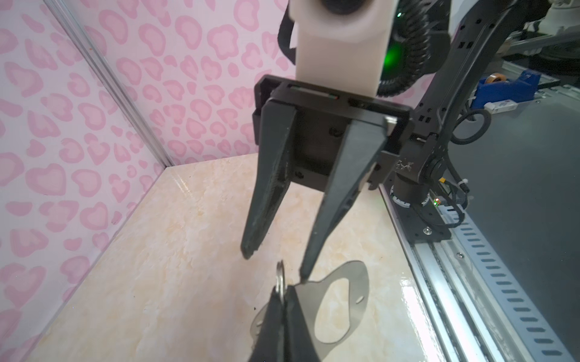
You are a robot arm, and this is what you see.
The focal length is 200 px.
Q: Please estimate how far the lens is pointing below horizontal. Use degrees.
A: 41
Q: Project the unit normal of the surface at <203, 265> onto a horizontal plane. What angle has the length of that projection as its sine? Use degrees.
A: 0
